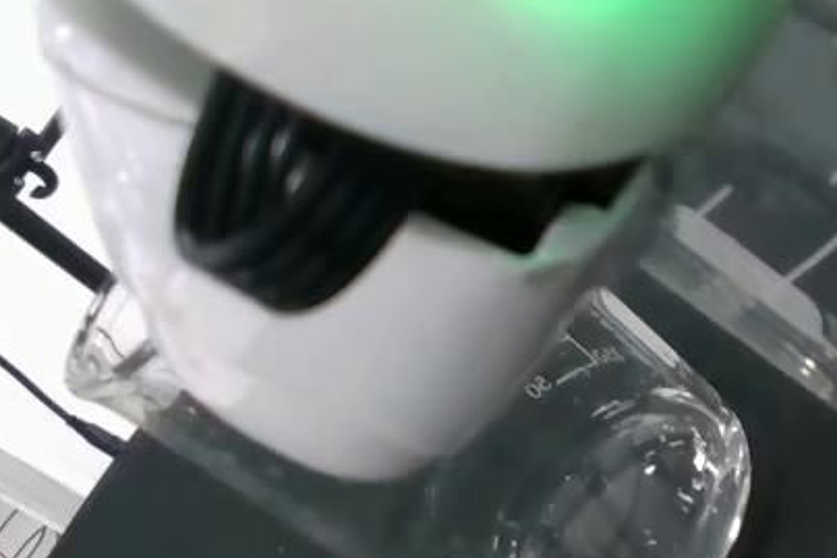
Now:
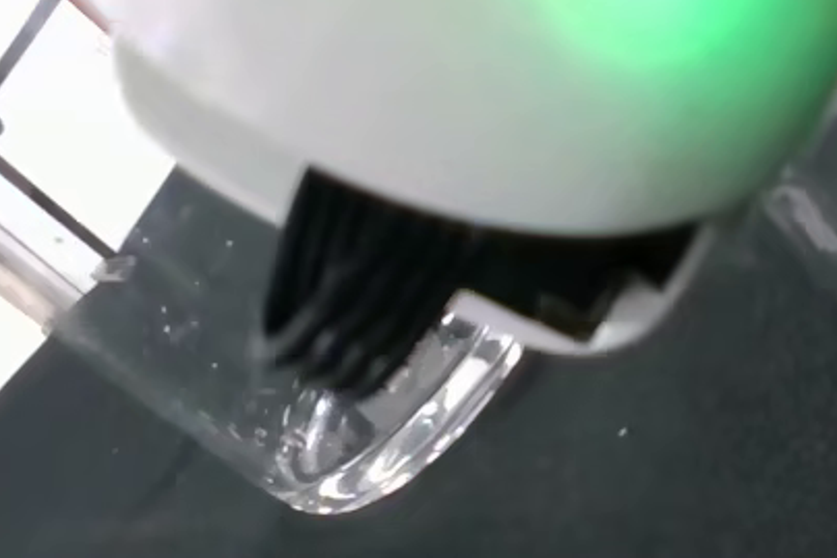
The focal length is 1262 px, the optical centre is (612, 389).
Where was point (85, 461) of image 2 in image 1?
out of view
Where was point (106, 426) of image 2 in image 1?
[265, 524]
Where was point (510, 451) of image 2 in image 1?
out of view
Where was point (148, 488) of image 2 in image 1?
out of view
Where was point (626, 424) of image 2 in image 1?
out of view
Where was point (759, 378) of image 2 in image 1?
out of view
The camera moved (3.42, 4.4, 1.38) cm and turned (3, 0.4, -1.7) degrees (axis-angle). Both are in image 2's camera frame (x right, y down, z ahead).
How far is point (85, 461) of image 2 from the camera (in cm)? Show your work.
Same point in image 1: out of view, so can't triangulate
Depth by eye ≈ 33.4 cm
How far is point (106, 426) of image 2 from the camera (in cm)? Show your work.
Same point in image 1: (265, 524)
Lens distortion: small
With the camera's turn undone = (265, 524) rotated by (-3, -0.4, 1.7) degrees = (248, 581)
Disparity in y = 581 - 426 = 155 px
Pixels from centre = 581 - 389 = 192 px
Depth = (focal length * move down - pixels from centre * move ahead) / disparity = (1262 * 4.4 - 192 * 1.38) / 155 = (5552.8 - 264.96) / 155 = 5287.84 / 155 = 34.1 cm
